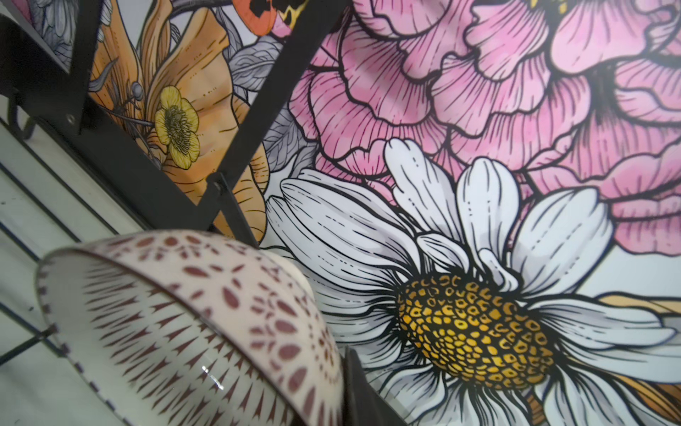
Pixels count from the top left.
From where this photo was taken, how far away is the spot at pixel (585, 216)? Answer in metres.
Approx. 0.130 m
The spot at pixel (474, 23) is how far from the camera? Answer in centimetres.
Approx. 12.4 cm
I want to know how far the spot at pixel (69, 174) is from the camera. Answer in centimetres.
Approx. 16.9 cm
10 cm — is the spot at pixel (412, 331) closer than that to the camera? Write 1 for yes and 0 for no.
0
